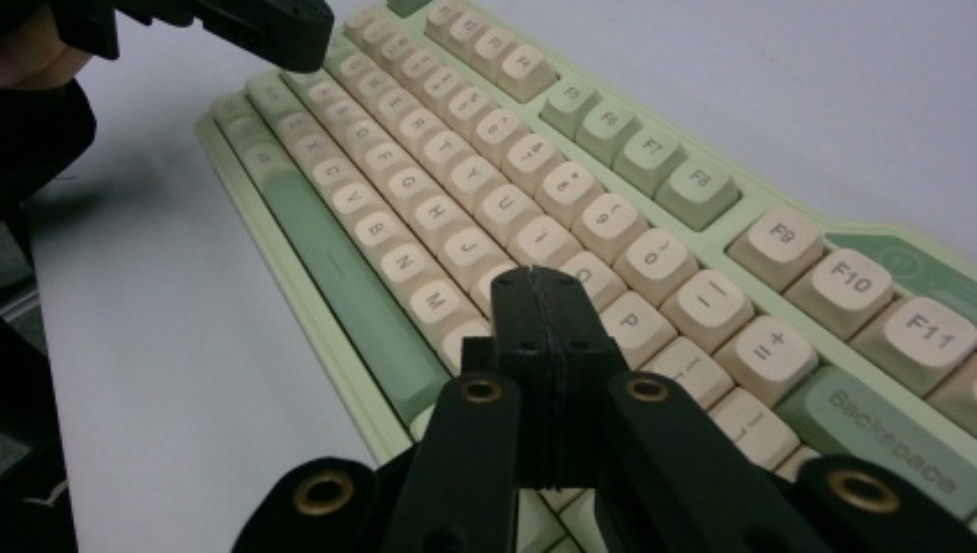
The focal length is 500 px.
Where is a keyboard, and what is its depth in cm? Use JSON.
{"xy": [438, 164], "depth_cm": 18.2}
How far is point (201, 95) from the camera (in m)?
0.291
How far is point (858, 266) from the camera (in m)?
0.123
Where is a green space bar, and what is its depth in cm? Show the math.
Location: (404, 365)
Endpoints: (329, 308), (377, 276)
Apparent span = sqrt((377 - 329)**2 + (308 - 276)**2) = 58 px
Real span ~ 1.8 cm
Depth = focal length * real span / apparent span = 500 * 1.8 / 58 = 15.5 cm
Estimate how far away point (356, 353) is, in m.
0.153
